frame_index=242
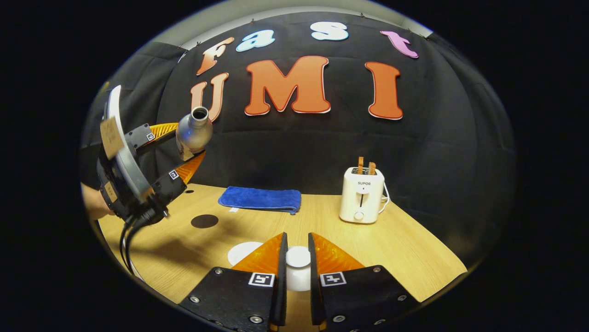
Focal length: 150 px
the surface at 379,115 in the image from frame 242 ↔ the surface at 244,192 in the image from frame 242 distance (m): 0.69
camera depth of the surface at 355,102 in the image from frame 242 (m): 0.48
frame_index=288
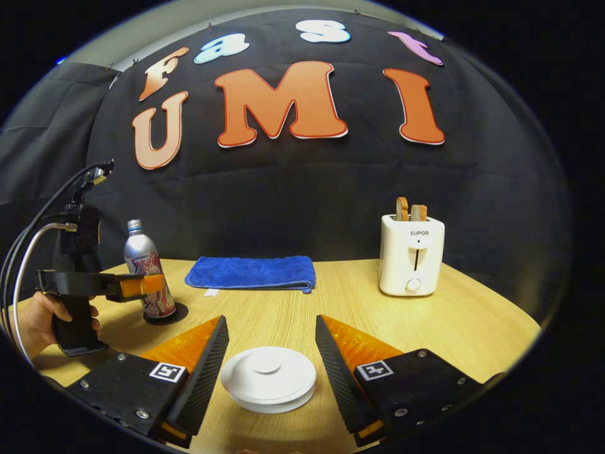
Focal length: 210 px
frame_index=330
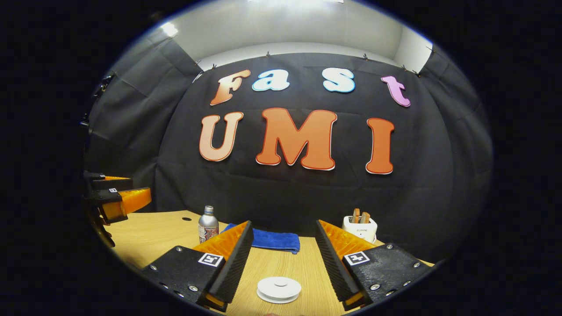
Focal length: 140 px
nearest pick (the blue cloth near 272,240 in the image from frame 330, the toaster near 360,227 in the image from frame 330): toaster
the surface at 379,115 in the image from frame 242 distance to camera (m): 0.47
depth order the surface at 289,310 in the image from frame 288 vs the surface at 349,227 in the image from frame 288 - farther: surface at 349,227 in the image from frame 288
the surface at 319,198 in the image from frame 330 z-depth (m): 0.59
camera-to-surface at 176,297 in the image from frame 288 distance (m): 0.36
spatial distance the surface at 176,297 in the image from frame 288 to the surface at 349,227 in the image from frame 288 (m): 0.49
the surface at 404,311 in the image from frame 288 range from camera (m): 0.30
